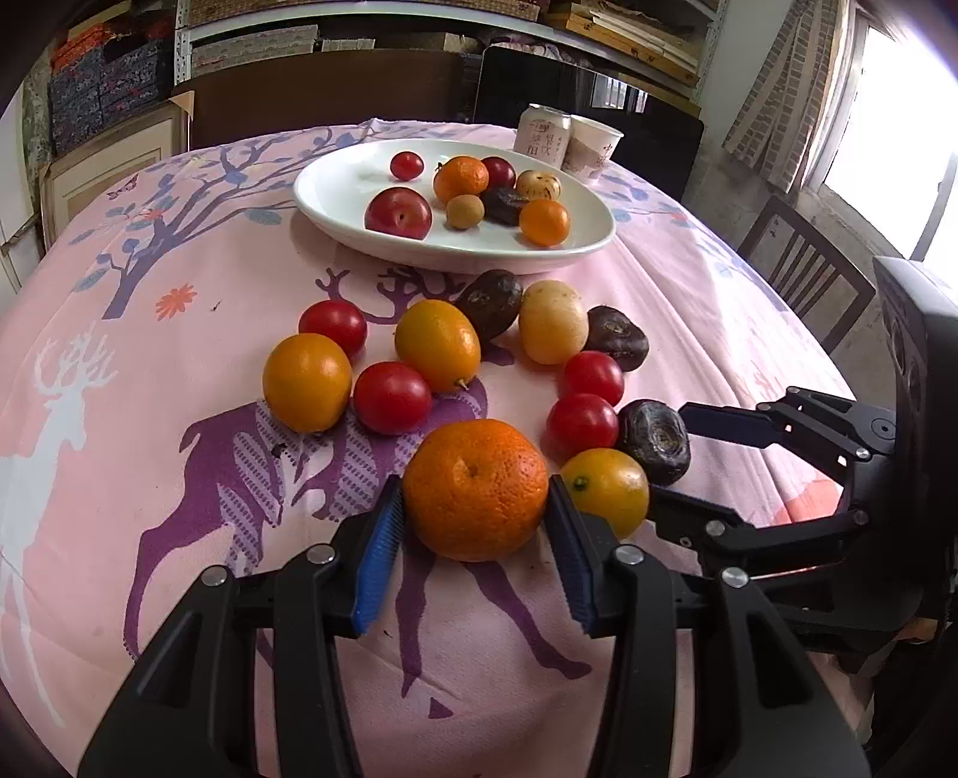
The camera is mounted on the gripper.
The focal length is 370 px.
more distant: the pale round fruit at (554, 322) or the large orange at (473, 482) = pale round fruit
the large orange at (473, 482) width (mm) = 43
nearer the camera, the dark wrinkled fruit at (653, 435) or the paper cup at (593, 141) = dark wrinkled fruit
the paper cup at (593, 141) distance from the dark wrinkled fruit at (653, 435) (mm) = 394
